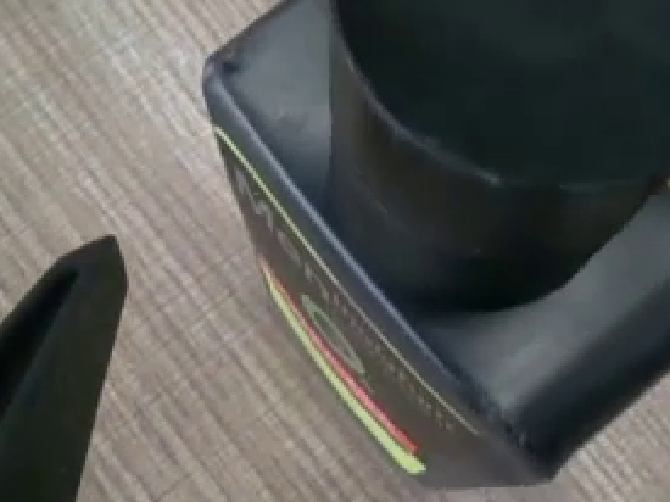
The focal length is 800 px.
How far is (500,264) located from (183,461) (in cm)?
12.6

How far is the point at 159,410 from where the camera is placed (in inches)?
7.18

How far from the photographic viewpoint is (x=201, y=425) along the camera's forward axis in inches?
7.15

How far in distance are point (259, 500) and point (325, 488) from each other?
0.049 ft

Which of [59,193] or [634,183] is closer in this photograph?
[634,183]

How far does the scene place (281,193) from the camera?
9.6 centimetres

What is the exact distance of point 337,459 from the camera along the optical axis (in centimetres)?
18.0

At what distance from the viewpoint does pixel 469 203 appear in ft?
0.205

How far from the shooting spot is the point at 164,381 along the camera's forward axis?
0.184 metres

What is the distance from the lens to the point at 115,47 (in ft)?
0.690

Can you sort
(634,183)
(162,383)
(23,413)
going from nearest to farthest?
(634,183)
(23,413)
(162,383)

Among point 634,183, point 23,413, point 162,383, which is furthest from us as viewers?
point 162,383

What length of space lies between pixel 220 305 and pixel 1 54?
8.7 cm

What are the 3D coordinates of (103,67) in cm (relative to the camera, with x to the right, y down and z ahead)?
(-5.8, -4.7, 20.9)

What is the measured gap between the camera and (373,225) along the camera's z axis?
0.079m

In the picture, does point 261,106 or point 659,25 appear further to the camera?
point 261,106

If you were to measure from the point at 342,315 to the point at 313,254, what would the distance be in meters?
0.011

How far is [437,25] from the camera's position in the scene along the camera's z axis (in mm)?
62

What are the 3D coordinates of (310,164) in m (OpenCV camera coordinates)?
(-0.003, -0.010, 0.093)

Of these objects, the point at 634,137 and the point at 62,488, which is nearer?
the point at 634,137

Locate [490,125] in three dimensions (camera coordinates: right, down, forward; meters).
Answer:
(0.012, -0.009, 0.059)

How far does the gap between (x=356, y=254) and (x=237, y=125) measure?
0.071 feet
